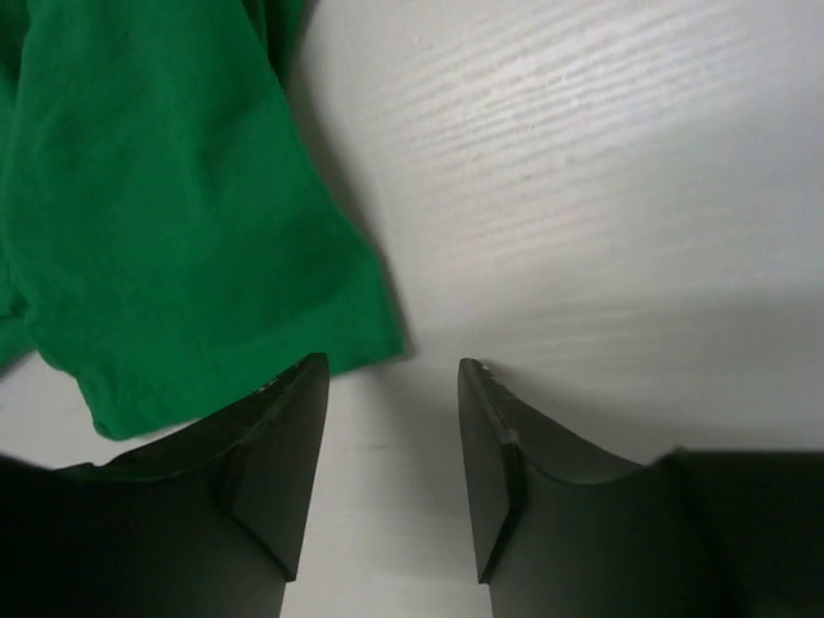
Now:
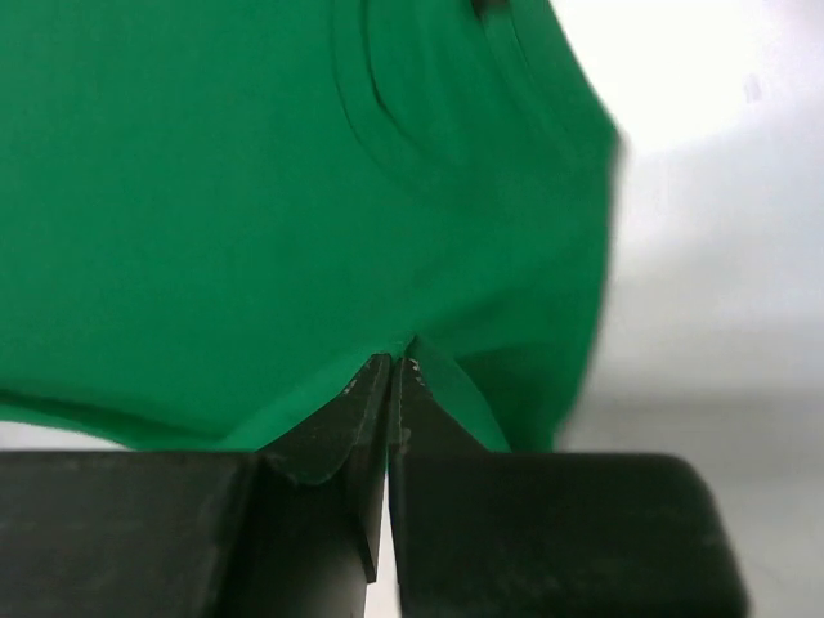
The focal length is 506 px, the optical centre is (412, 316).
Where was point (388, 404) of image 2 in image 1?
on the gripper
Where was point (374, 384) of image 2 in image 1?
on the gripper
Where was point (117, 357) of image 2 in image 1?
out of view
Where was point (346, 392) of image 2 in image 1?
on the gripper
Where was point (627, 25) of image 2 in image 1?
out of view
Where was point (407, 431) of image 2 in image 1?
on the gripper
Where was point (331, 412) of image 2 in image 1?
on the gripper
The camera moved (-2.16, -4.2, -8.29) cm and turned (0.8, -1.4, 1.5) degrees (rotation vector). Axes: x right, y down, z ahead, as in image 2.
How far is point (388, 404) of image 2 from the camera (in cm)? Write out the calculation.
In image 1: it moves with the camera, so can't triangulate
Depth ≈ 10.6 cm
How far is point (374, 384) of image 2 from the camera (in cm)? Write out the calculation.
In image 1: it moves with the camera, so can't triangulate
Depth ≈ 11.7 cm
